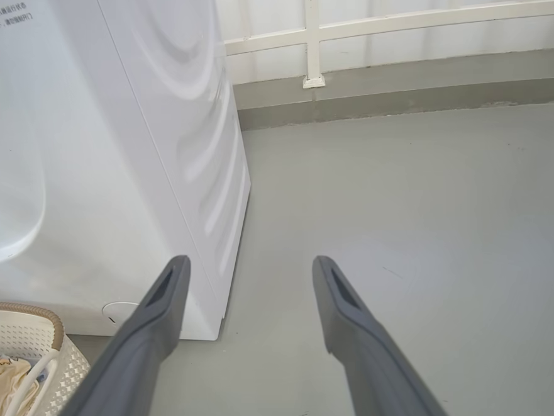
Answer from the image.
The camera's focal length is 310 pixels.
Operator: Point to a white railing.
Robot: (404, 26)
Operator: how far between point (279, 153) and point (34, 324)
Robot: 0.656m
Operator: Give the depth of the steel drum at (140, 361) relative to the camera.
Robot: not found
